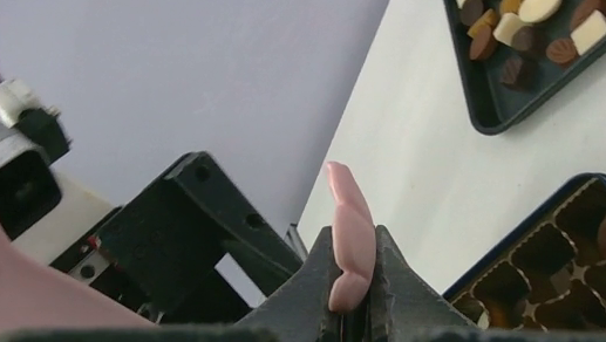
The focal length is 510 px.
> Who is nearer to the camera, the spot at pixel (x=431, y=195) or the spot at pixel (x=510, y=128)?
A) the spot at pixel (x=510, y=128)
B) the spot at pixel (x=431, y=195)
A)
> Find the distance between the spot at pixel (x=332, y=0) and the camera.
A) 789 mm
B) 391 mm
C) 1121 mm
D) 556 mm
A)
> Guess how far the spot at pixel (x=107, y=56) is from the lens.
A) 752 mm
B) 498 mm
C) 331 mm
D) 1133 mm
A)
